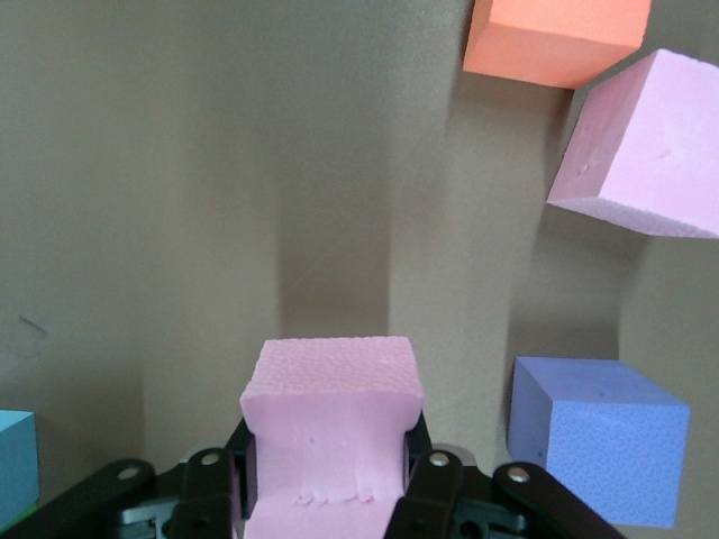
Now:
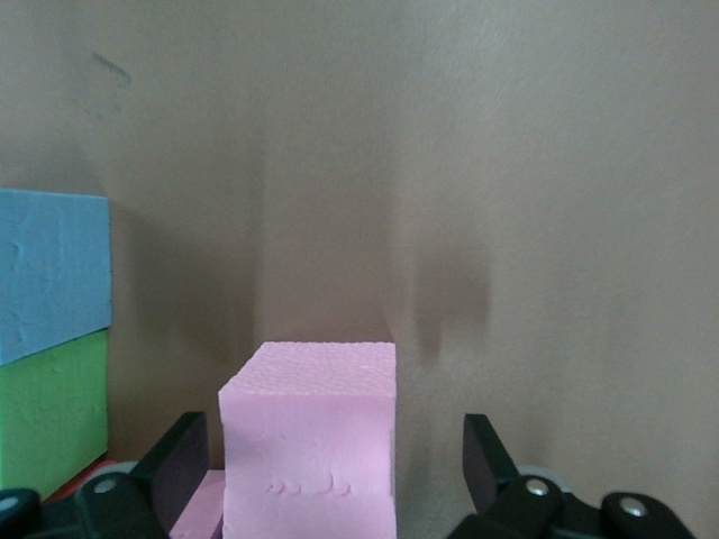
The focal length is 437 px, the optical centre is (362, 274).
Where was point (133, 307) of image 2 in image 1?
[54, 485]
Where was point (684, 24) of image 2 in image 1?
[425, 312]
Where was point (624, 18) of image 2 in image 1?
[384, 307]
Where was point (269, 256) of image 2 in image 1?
[149, 454]
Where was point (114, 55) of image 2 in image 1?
[34, 318]
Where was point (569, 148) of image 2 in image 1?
hidden
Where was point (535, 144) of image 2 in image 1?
hidden
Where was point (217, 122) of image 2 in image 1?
[109, 365]
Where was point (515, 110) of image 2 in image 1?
hidden
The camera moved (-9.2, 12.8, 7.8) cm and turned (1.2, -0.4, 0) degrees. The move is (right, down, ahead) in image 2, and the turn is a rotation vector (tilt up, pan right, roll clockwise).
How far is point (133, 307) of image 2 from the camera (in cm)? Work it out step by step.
Same point in image 1: (54, 485)
Lens distortion: small
Without the rotation = (54, 485) rotated by (-1.2, 0.4, 0) degrees = (55, 495)
Shift in y = 495 - 307 = 188 px
Pixels from centre = 495 - 274 = 221 px
Depth = (focal length · move down - pixels from centre · move ahead) / shift = (437 · 12.8 - 221 · 7.8) / 188 = (5593.6 - 1723.8) / 188 = 3869.8 / 188 = 20.6 cm
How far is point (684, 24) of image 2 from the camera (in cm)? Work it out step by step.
Same point in image 1: (425, 312)
Lens distortion: small
Without the rotation = (425, 312) rotated by (-1.2, 0.4, 0) degrees = (428, 321)
Shift in y = 321 - 24 = 297 px
Pixels from centre = 321 - 274 = 47 px
Depth = (focal length · move down - pixels from centre · move ahead) / shift = (437 · 12.8 - 47 · 7.8) / 297 = (5593.6 - 366.6) / 297 = 5227 / 297 = 17.6 cm
